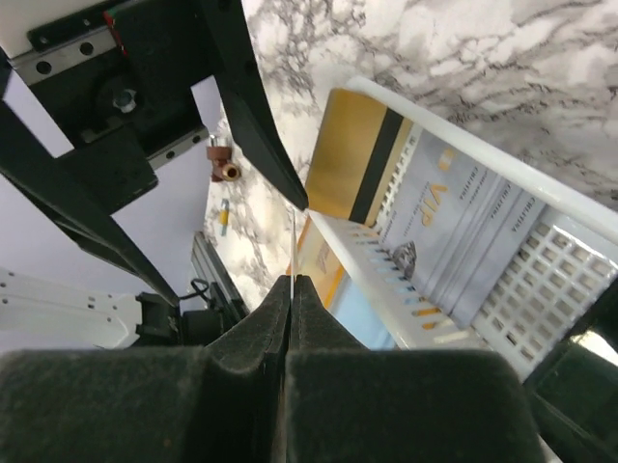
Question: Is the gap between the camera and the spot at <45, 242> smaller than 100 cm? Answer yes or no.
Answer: Yes

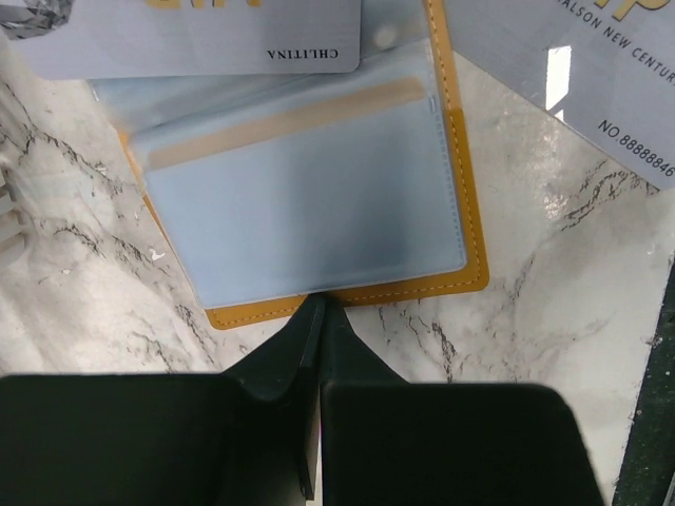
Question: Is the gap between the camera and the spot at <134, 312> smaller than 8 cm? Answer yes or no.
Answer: No

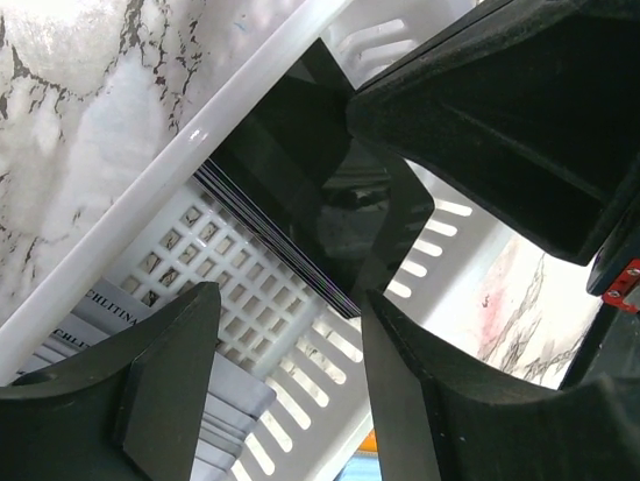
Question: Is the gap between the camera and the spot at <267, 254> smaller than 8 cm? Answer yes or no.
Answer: No

